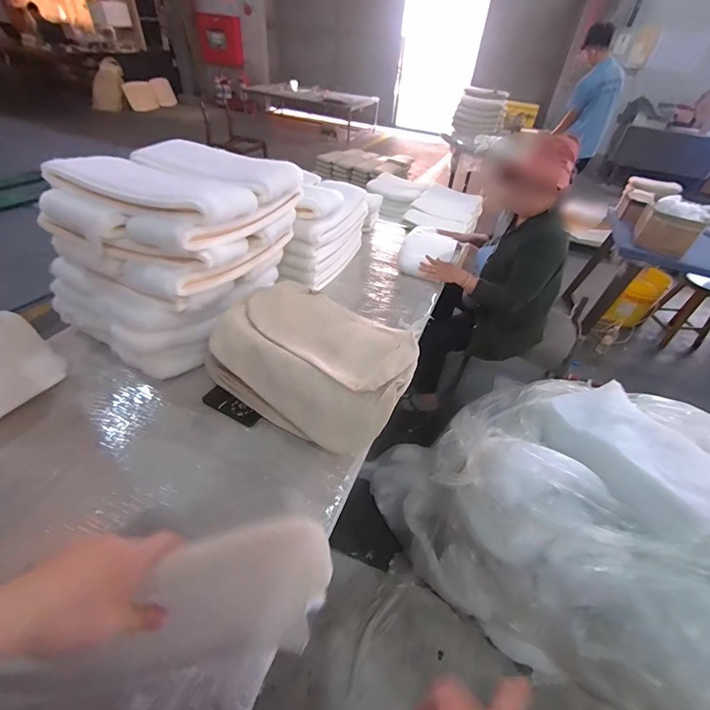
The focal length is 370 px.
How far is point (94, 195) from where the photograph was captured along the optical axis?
844 mm

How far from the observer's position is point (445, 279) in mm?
1495

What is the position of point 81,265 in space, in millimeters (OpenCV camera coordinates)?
(-698, -228, 950)

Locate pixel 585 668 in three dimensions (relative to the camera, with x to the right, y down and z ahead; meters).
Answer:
(0.604, 0.824, 0.976)

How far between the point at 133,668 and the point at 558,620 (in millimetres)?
976

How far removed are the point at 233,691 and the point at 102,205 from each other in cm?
95.8

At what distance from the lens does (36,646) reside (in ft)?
0.978

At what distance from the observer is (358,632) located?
124.2 cm

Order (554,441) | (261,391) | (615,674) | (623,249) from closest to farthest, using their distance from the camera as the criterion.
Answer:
(261,391), (615,674), (554,441), (623,249)

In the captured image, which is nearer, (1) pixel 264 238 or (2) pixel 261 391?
(2) pixel 261 391

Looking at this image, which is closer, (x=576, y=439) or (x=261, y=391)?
(x=261, y=391)

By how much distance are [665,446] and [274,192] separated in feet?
4.410

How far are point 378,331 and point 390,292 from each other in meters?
0.523

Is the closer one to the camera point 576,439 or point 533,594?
point 533,594

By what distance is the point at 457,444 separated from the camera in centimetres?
120.7

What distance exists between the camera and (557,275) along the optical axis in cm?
151.5

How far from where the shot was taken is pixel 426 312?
1401 mm

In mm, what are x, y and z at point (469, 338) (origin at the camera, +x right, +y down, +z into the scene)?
(550, -81, 1779)

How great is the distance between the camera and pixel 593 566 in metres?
0.924

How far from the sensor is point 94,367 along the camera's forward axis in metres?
1.027

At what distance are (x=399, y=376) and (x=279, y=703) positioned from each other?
1069 mm

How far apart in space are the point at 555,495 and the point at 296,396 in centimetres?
74.8

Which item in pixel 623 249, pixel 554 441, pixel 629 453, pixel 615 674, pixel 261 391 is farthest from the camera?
pixel 623 249
